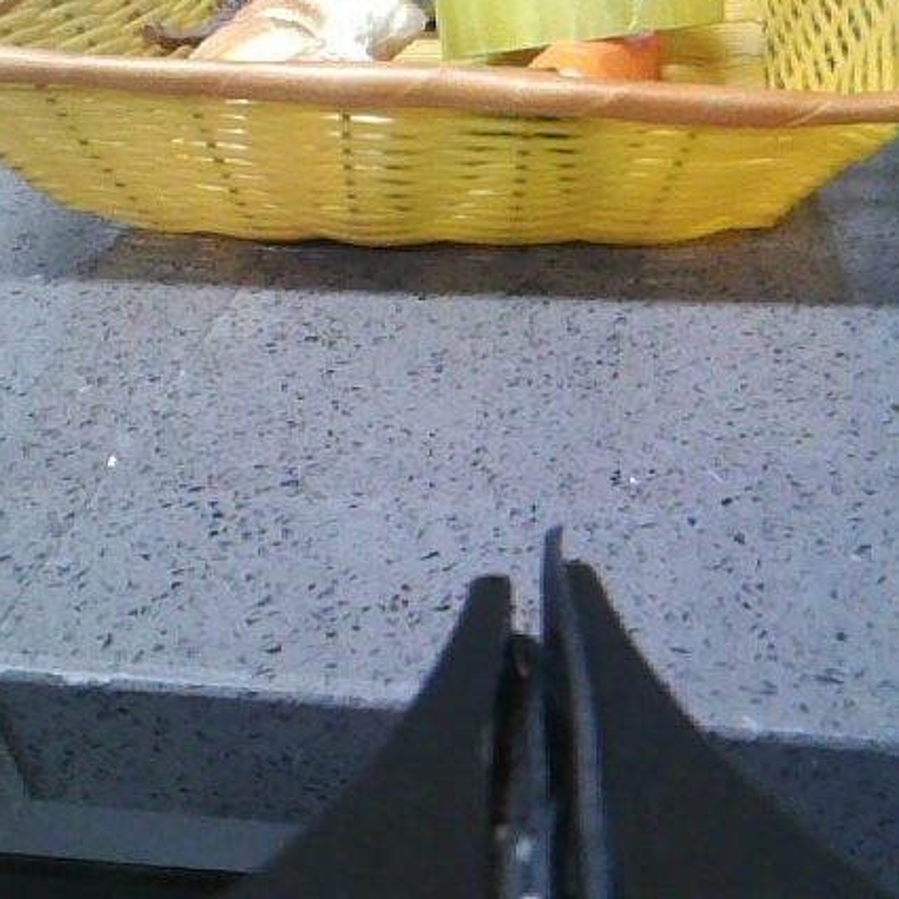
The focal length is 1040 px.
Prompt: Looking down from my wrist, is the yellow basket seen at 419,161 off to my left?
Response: yes

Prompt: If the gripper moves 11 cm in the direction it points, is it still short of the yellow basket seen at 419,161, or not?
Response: yes

